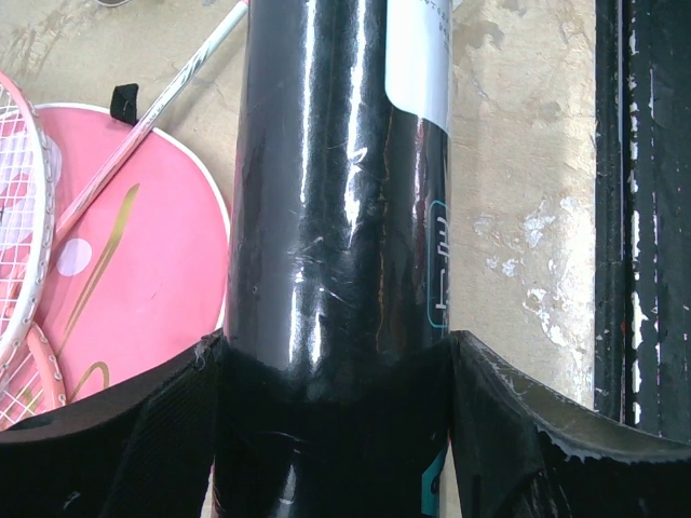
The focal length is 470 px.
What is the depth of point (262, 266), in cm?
11.0
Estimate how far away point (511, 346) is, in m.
0.208
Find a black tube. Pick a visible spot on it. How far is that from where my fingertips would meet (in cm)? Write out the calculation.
Where the fingertips would meet: at (348, 342), depth ~ 14.8 cm
Black tube: at (333, 437), depth ~ 10.3 cm
Ahead = object depth - fingertip depth = 10.3 - 14.8 = -4.5 cm
Right of the fingertips ~ -0.1 cm
Down from the fingertips ~ 1.4 cm
Total distance = sqrt(ahead**2 + right**2 + down**2) = sqrt((-4.5)**2 + (-0.1)**2 + 1.4**2) = 4.7 cm
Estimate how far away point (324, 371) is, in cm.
10.4
